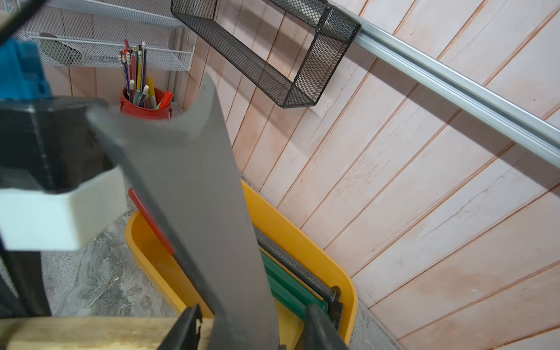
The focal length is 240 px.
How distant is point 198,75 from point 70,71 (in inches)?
12.44

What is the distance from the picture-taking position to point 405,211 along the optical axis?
46.2cm

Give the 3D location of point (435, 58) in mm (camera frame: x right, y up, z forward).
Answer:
(228, 161, 387)

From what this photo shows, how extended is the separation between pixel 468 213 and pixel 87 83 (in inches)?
32.37

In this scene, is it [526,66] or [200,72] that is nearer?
[526,66]

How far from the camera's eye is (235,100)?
0.662m

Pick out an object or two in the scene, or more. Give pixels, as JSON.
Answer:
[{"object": "flat grey metal blade", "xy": [193, 196]}]

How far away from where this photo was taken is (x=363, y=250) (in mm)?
519

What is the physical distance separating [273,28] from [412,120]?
0.342 metres

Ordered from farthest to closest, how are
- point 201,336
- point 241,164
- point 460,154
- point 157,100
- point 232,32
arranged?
point 241,164
point 232,32
point 157,100
point 460,154
point 201,336

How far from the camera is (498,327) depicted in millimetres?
410

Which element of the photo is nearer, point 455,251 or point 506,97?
point 506,97

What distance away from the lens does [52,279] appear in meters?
0.286

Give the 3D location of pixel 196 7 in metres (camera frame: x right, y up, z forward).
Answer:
(-0.188, 0.346, 0.520)

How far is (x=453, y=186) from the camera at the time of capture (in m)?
0.415

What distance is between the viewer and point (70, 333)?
90 millimetres

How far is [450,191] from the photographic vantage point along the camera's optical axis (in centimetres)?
41.8

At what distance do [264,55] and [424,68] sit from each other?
33.8 centimetres
